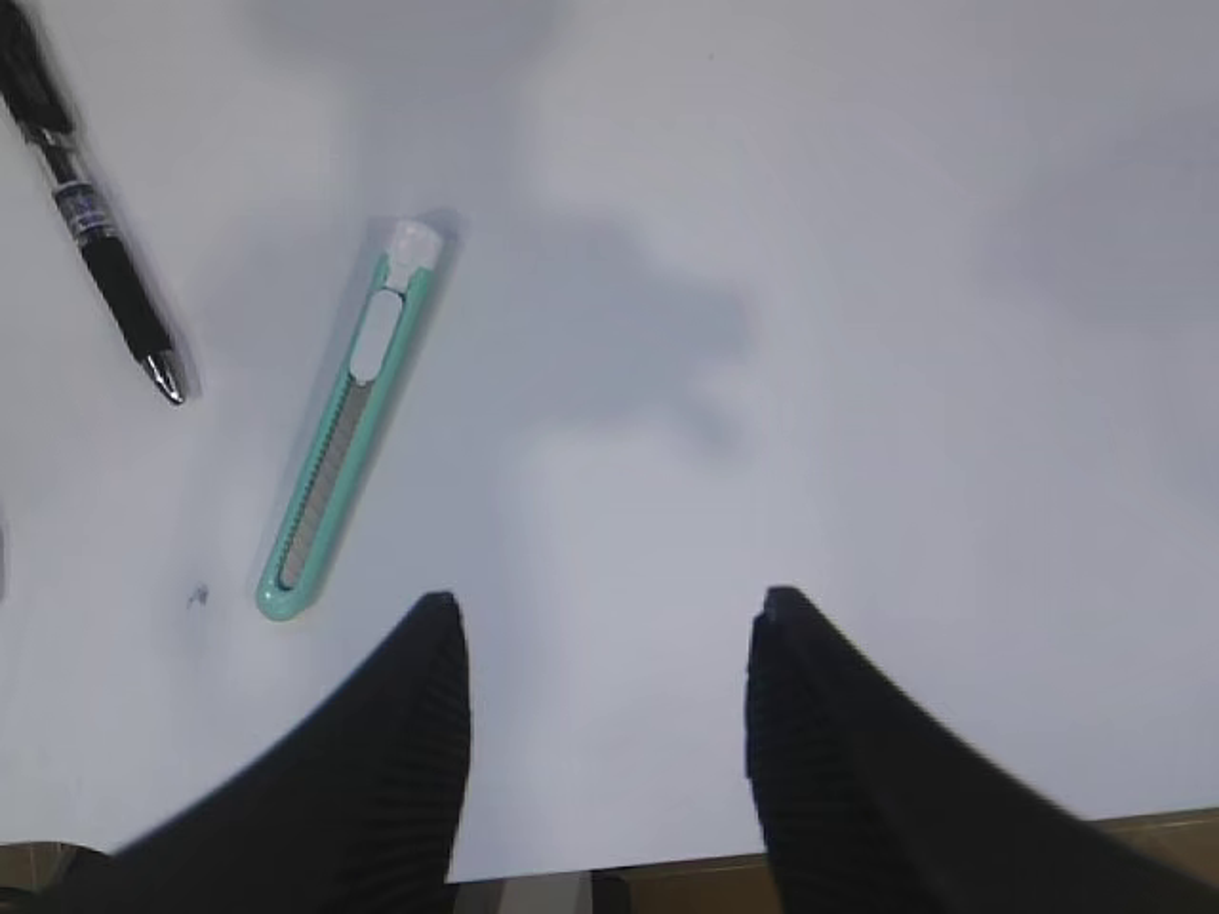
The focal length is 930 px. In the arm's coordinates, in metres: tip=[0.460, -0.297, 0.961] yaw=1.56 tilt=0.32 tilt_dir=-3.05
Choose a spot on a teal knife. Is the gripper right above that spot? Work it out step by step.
Teal knife: pixel (353, 448)
Spot straight below the gripper: (612, 441)
Offset right in the picture ~ -0.079 m
Offset up in the picture ~ -0.001 m
Picture right, in the arm's axes = (cos(yaw), sin(yaw)) = (cos(1.56), sin(1.56)) = (0.011, 1.000)
Picture up, in the arm's axes = (-sin(yaw), cos(yaw)) = (-1.000, 0.011)
Move = offset right * picture right + offset up * picture up = -0.079 * (0.011, 1.000) + (-0.001) * (-1.000, 0.011) = (0.000, -0.079) m
Goal = tip + move = (0.460, -0.297) + (0.000, -0.079) = (0.460, -0.376) m
Distance to move = sqrt(0.000**2 + (-0.079)**2) = 0.079 m
Lined up (within 0.02 m)? 0.079 >= 0.02, so no
